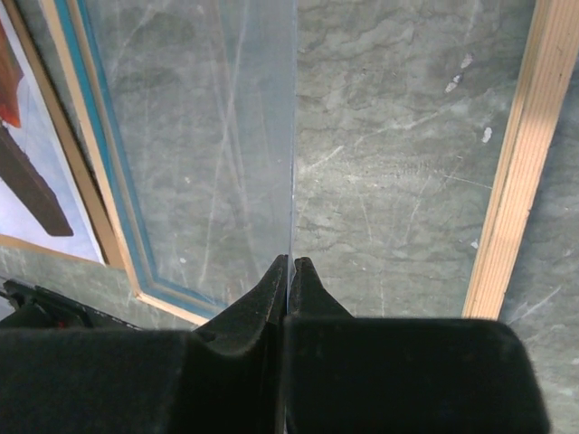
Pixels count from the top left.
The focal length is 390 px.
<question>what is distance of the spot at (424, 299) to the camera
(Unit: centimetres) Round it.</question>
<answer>27cm.</answer>
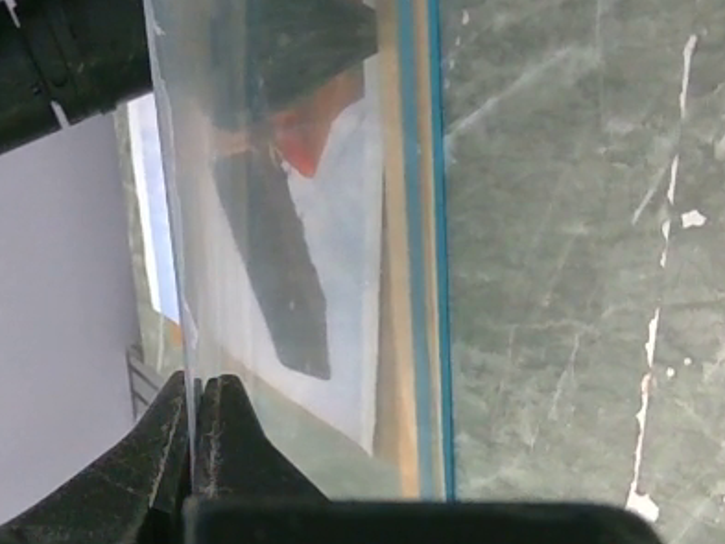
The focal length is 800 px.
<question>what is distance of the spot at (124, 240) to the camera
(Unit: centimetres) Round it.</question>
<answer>74cm.</answer>
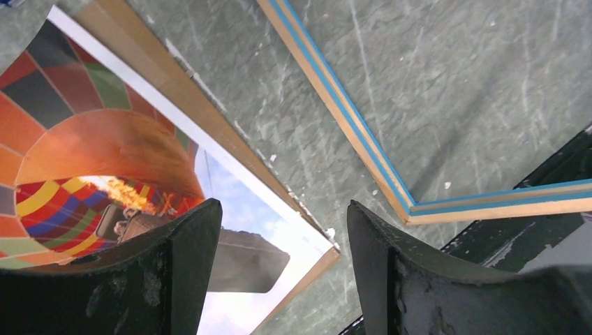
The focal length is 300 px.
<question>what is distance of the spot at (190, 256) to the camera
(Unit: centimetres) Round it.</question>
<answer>11cm.</answer>
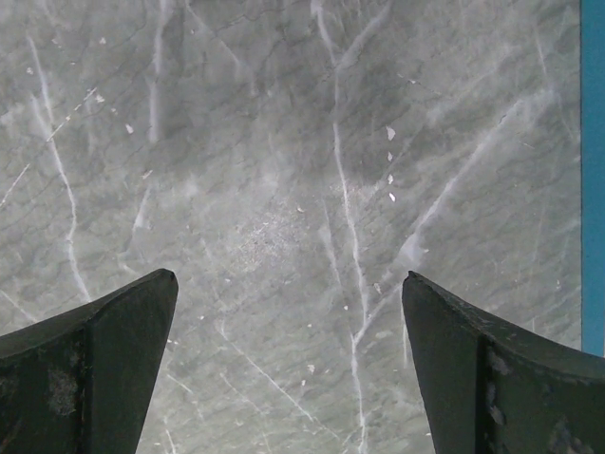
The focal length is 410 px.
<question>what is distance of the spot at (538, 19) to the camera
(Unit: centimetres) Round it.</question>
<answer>15cm.</answer>
